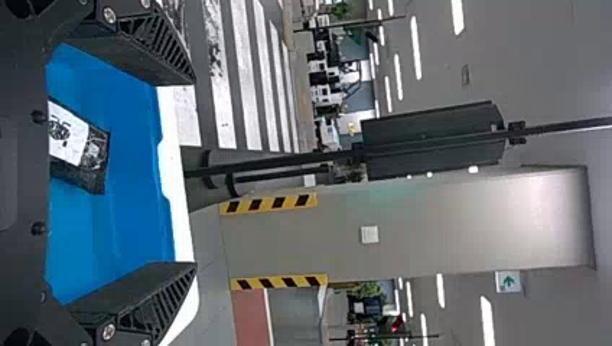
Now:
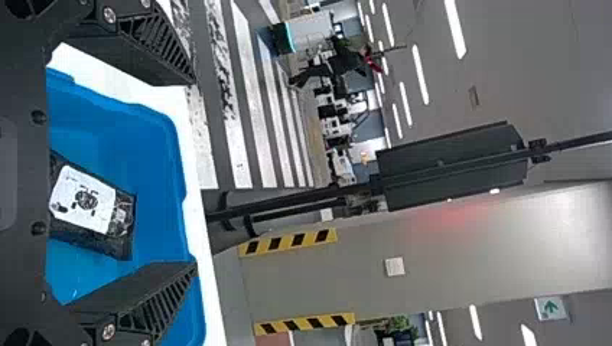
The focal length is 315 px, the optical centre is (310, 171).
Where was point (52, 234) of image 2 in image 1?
hidden
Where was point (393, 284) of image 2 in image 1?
[366, 251]
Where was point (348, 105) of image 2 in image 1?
[340, 74]
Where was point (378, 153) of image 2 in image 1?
[364, 122]
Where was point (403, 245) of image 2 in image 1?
[379, 215]
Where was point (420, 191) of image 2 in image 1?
[401, 162]
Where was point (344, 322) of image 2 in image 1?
[317, 283]
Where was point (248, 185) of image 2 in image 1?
[233, 145]
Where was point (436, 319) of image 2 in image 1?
[405, 288]
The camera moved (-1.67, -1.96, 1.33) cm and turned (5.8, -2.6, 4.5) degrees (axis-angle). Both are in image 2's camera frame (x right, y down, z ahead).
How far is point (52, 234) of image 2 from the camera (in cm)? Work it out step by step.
Same point in image 1: hidden, so can't triangulate
Depth ≈ 31.0 cm
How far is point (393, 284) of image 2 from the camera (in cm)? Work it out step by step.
Same point in image 1: (366, 251)
Lens distortion: small
With the camera's turn undone = (366, 251) rotated by (-5.8, 2.6, -4.5) degrees = (391, 281)
Parallax in y = 281 − 284 = -3 px, too small to triangulate
Depth ≈ 228.1 cm
